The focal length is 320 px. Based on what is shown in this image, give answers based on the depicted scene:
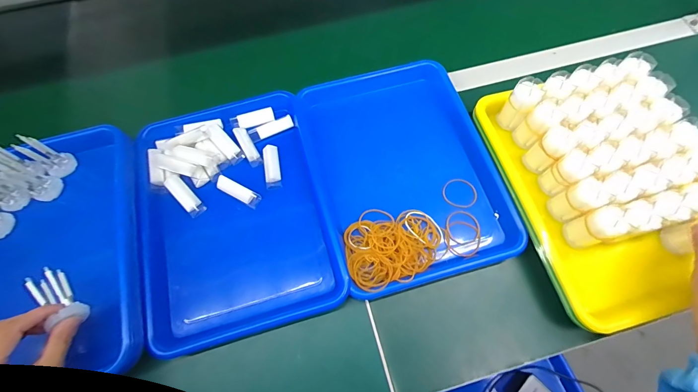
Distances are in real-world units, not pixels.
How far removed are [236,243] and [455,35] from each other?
65.8 centimetres

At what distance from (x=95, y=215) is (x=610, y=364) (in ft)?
4.682

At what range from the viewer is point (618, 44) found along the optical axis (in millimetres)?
577

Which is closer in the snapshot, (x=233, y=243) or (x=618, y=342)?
(x=233, y=243)

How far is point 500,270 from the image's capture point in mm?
417

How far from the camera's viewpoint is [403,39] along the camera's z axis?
0.722 meters

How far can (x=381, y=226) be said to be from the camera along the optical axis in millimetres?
434

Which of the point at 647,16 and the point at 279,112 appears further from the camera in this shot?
the point at 647,16

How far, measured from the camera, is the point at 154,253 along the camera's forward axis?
419 mm

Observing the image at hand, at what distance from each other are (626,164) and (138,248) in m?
0.618

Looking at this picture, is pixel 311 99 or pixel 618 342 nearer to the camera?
pixel 311 99

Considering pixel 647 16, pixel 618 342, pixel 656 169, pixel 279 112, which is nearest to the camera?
pixel 656 169

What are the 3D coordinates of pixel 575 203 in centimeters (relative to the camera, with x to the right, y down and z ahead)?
(27.6, 0.9, 38.7)

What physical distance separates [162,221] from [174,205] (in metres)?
0.028

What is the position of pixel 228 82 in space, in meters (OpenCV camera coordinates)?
(-0.280, -0.265, 0.738)

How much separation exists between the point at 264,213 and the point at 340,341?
0.203 metres

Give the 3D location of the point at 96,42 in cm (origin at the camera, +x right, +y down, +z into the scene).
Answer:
(-52.3, -31.8, 65.7)

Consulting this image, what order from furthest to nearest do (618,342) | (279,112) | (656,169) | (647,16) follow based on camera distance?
(618,342) > (647,16) > (279,112) > (656,169)

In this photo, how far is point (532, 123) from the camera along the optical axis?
0.428m

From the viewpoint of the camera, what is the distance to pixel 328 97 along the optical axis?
19.31 inches

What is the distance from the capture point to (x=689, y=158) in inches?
14.91

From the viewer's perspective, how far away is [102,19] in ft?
2.163

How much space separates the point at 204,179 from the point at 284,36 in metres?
0.383
